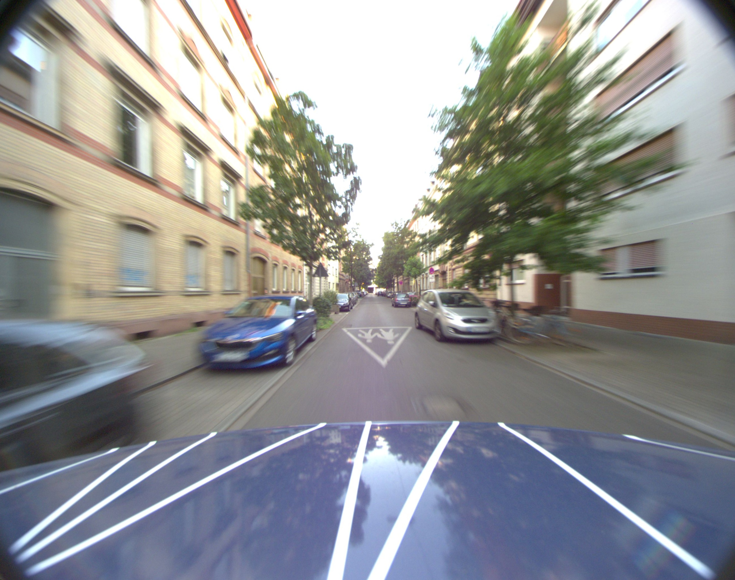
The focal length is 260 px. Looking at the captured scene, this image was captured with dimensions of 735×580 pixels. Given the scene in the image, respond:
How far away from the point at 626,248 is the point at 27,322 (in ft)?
51.8

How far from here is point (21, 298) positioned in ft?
16.6

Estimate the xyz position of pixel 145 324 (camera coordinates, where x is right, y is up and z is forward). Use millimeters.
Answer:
(-6481, -919, 7468)

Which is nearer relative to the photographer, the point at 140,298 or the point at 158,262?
the point at 140,298

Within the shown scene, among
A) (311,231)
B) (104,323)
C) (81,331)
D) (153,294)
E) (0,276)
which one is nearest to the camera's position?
(0,276)

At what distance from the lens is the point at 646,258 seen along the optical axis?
787cm

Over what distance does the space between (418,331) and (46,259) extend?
10177 mm

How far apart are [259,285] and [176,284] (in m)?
6.76

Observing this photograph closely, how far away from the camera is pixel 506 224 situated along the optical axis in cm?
982

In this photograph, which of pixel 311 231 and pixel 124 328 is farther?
pixel 311 231

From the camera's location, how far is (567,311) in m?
12.9

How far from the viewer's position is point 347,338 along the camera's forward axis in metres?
9.28

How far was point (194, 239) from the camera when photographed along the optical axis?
959cm

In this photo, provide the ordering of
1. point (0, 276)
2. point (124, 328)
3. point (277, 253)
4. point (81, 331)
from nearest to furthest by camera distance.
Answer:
point (0, 276) → point (81, 331) → point (124, 328) → point (277, 253)

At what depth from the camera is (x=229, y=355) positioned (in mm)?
4545

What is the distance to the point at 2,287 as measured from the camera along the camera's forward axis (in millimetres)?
4877

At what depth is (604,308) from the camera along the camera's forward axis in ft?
30.4

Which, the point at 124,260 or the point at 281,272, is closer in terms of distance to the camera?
the point at 124,260

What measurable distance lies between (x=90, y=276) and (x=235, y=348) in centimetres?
463

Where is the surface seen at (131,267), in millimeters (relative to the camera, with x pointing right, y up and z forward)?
(-6708, 724, 7277)

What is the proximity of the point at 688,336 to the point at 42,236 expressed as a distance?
15433 mm

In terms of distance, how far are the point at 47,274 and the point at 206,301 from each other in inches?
195

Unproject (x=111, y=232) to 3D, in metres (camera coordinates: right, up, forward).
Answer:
(-6.53, 1.53, 6.55)
